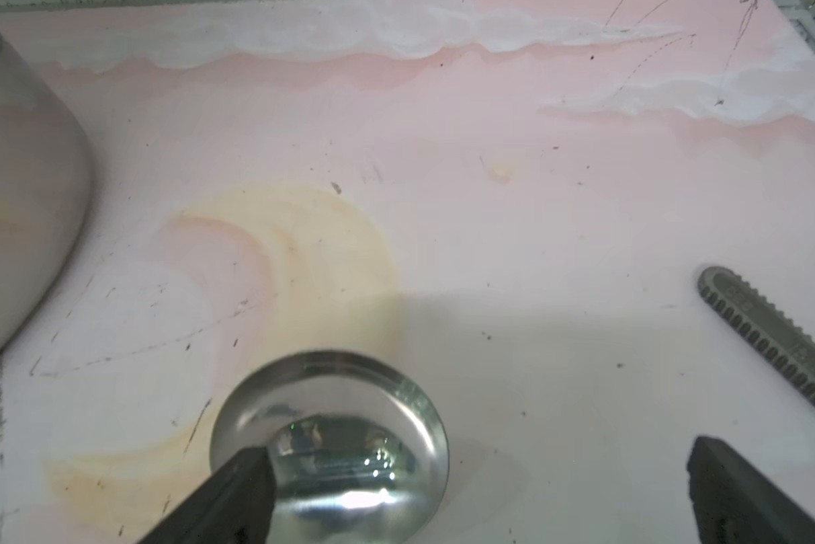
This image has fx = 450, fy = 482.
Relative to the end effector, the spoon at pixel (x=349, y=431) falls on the left.
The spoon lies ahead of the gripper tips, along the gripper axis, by 3 cm.
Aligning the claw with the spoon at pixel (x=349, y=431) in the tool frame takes 4 cm left and 3 cm down.
